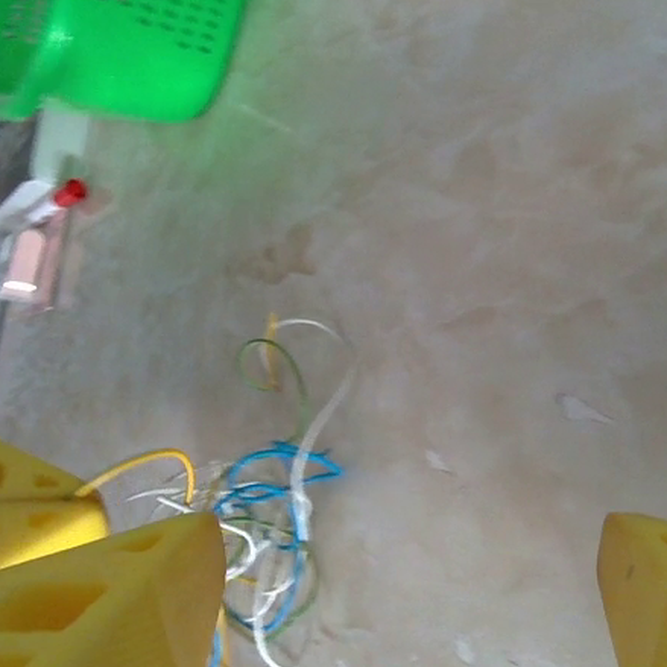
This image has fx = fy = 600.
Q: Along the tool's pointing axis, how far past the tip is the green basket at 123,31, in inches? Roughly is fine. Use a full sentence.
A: Looking down the gripper's axis, the fingertips are behind the green basket at 123,31 by 10 in.
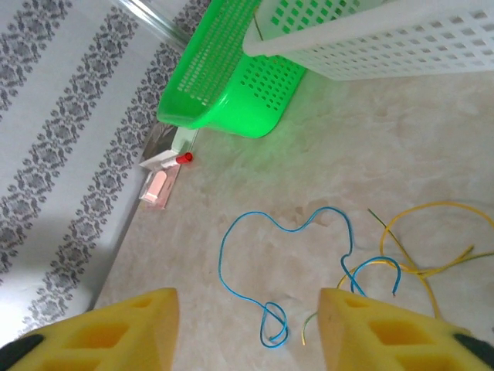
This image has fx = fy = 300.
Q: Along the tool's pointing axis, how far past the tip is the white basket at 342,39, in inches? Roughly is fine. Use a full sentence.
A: Looking down the gripper's axis, the fingertips are behind the white basket at 342,39 by 6 in.
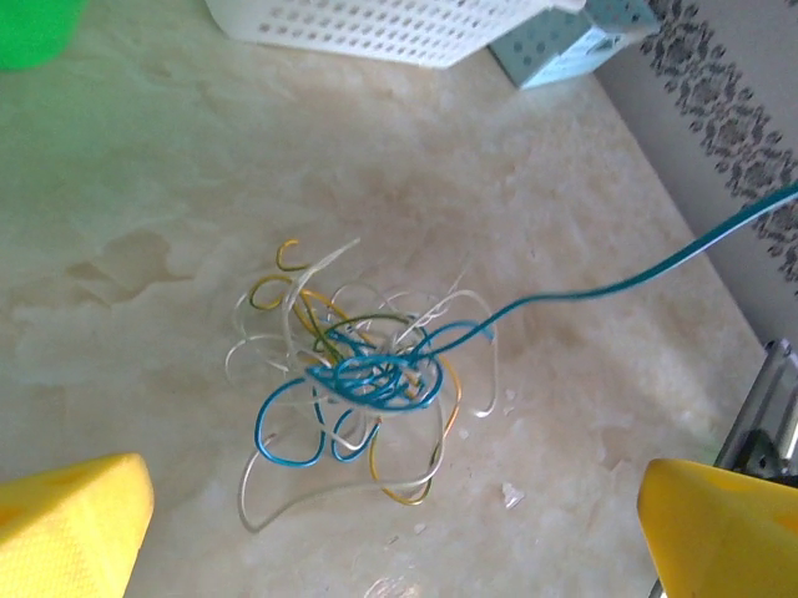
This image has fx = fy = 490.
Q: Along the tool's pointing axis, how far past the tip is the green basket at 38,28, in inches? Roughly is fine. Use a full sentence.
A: Looking down the gripper's axis, the fingertips are behind the green basket at 38,28 by 5 in.
